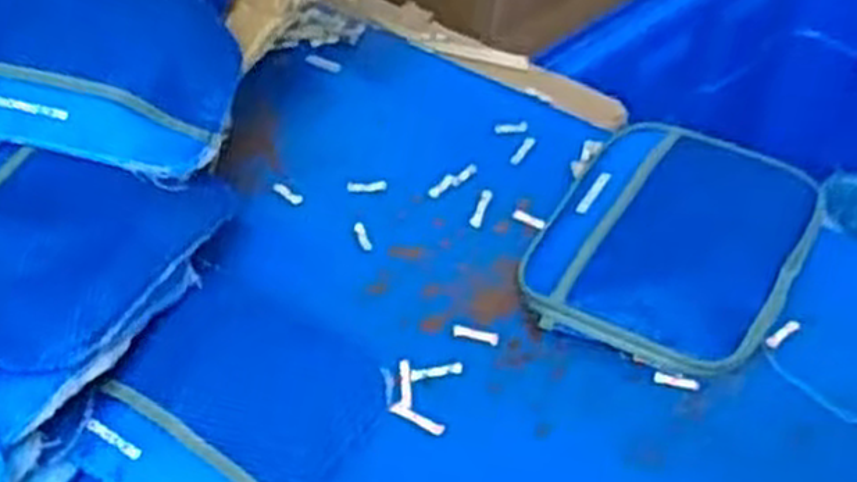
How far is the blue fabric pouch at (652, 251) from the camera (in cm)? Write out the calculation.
Edge pixels: (551, 217), (786, 303)
Actual size ≈ 14.8 cm
Size in the image = √((786 - 551)² + (303 - 217)²) = 250 px
Focal length ≈ 1060 px
Distance = focal length · actual size / size in the image = 1060 · 14.8 / 250 = 62.8 cm
